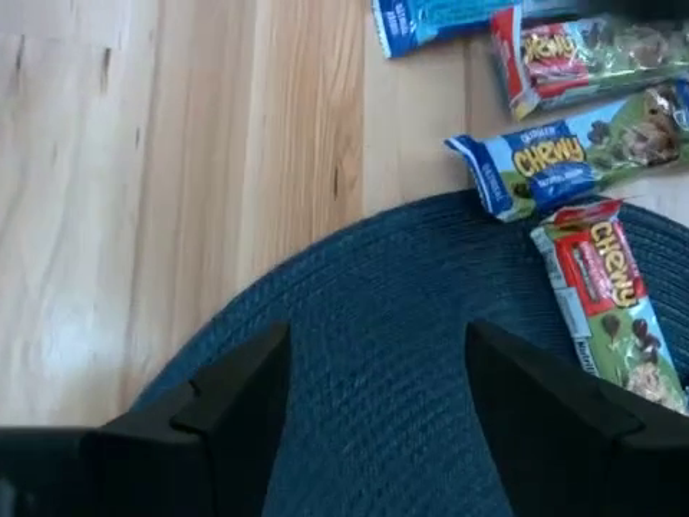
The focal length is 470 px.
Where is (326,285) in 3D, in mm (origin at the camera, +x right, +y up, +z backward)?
(-6, -9, -162)

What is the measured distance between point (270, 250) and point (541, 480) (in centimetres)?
11.2

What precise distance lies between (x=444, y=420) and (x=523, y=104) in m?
0.124

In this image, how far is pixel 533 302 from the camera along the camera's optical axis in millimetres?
181

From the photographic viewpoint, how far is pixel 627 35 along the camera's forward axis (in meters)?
0.206

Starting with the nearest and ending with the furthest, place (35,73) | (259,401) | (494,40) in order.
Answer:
(259,401)
(35,73)
(494,40)

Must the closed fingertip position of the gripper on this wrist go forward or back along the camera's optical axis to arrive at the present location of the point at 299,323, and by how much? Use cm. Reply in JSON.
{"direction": "forward", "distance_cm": 4.7}

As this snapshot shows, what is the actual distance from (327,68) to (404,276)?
0.087 meters

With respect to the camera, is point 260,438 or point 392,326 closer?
point 260,438

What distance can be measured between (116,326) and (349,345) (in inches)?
2.97

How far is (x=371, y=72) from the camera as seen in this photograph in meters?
0.187

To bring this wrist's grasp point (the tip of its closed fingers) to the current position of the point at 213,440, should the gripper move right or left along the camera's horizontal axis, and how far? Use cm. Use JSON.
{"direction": "left", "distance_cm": 2.6}

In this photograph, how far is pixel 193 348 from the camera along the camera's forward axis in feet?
0.484

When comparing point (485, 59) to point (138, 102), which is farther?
point (485, 59)

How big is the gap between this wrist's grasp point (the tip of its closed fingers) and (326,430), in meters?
0.058

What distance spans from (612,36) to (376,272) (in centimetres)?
15.1

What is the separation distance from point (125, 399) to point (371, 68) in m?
0.151

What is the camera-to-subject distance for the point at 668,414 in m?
0.063

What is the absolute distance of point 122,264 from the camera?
14.9cm

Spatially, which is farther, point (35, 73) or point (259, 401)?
point (35, 73)

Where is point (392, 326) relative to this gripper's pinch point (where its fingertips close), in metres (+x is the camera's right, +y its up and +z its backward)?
(0.008, -0.004, -0.055)

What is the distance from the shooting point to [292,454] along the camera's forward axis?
14.8cm

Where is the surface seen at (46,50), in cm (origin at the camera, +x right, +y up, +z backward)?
(-10.2, 7.1, -15.7)

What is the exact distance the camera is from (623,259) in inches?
6.97

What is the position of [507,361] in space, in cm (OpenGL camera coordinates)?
(2.9, -1.8, -8.3)

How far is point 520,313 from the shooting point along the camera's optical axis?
17.8cm

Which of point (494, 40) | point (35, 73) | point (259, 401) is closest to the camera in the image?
point (259, 401)
